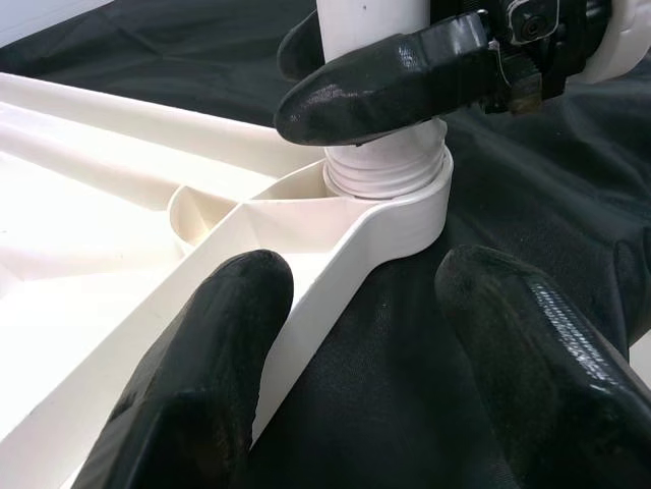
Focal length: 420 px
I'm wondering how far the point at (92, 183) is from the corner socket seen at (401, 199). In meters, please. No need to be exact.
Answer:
It comes to 0.16 m.
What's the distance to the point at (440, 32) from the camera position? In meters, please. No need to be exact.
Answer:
The camera is 0.10 m from the point at (440, 32).
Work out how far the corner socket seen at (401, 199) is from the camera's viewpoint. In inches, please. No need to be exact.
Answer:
Estimated at 6 in.
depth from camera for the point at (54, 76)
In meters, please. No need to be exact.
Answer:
Estimated at 0.35 m.
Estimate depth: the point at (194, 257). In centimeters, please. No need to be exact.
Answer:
Looks like 14 cm.
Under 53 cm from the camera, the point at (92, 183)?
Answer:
yes
